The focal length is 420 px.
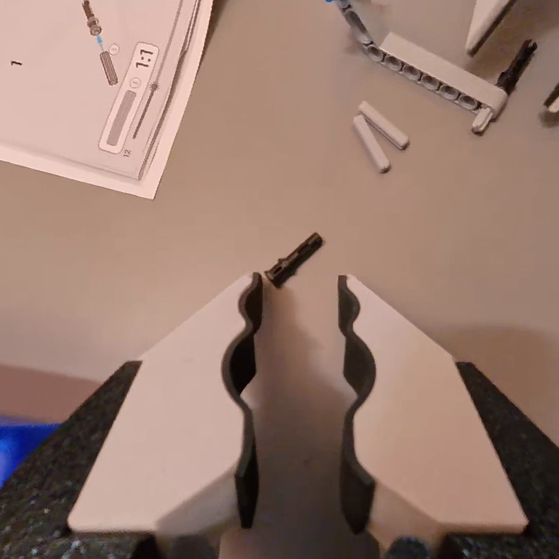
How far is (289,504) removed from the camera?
13.8 cm

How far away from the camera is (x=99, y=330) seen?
0.529 feet

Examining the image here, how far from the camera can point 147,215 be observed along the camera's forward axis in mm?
170

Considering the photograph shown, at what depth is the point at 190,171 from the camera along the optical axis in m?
0.172

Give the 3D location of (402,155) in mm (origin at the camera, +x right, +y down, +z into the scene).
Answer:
(47, -46, 164)

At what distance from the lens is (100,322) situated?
0.532 feet

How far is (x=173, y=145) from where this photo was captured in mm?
176

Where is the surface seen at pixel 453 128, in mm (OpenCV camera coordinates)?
(67, -56, 164)

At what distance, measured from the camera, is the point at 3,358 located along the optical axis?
0.163 m

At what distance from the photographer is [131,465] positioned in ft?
0.230

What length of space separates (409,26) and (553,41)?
2.16 inches

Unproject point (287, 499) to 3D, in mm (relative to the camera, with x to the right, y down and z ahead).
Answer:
(3, 77, 139)

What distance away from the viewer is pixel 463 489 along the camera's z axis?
6.4cm
